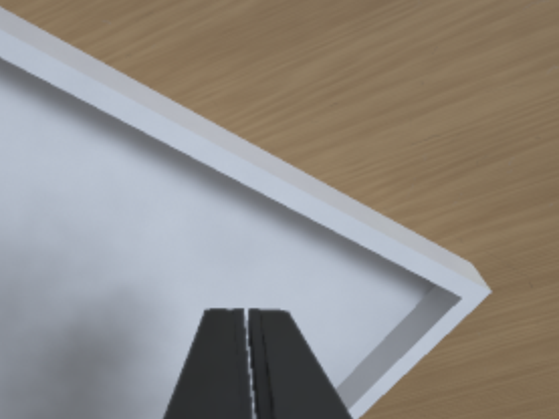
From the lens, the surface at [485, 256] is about 242 millimetres away.
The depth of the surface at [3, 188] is 202 millimetres.
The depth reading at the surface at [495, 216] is 234 millimetres.
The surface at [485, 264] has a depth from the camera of 244 millimetres.
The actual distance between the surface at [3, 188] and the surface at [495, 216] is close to 194 millimetres.
